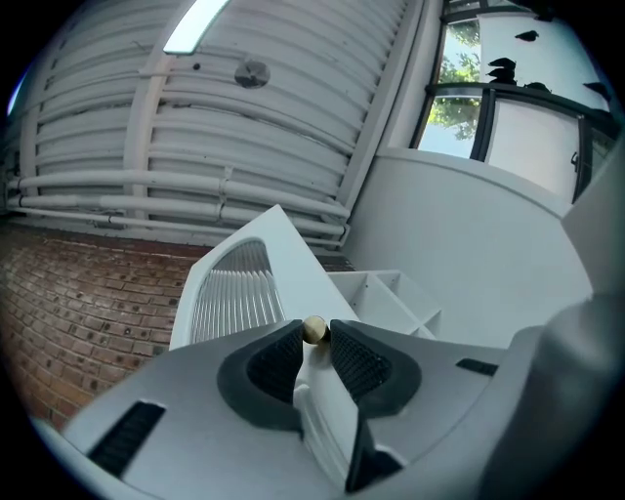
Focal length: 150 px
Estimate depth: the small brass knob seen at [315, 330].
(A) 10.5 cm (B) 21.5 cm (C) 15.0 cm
(A) 10.5 cm

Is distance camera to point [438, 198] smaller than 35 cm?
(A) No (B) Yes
(A) No

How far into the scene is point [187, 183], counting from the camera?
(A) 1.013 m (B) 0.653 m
(B) 0.653 m

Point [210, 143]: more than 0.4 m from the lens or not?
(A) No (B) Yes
(B) Yes

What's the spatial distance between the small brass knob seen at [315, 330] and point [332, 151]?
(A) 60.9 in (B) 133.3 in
(A) 60.9 in

